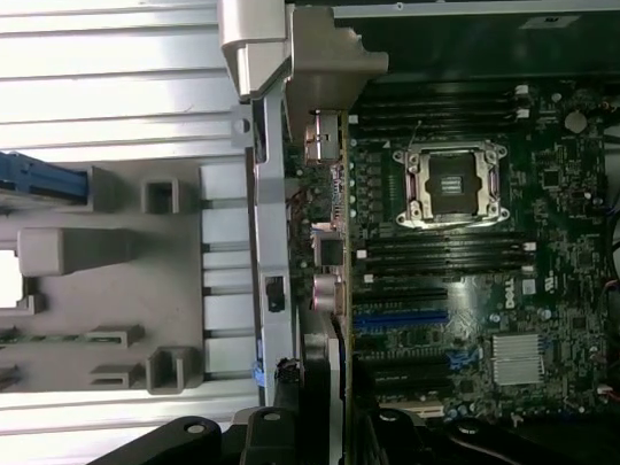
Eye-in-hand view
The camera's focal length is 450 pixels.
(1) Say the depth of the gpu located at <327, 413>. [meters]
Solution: Roughly 0.129 meters.
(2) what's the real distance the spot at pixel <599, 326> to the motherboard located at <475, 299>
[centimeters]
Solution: roughly 11.9 centimeters
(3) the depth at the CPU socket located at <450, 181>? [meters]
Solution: Close to 0.402 meters.
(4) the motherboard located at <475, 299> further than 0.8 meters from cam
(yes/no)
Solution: no
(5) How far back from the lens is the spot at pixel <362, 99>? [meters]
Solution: 0.398 meters or so.
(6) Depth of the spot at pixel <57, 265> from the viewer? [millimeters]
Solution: That's 265 millimeters.
